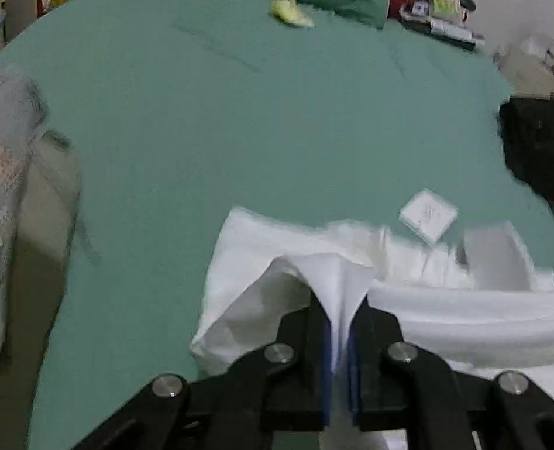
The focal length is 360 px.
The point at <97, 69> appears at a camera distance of 0.565 m.
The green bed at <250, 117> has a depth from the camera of 0.570 m.
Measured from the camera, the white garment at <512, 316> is 0.150 m away.
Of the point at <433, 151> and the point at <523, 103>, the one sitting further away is the point at <523, 103>.
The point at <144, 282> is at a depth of 0.355 m.
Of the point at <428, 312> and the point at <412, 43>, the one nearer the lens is the point at <428, 312>.
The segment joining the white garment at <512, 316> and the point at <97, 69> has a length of 0.699 m.
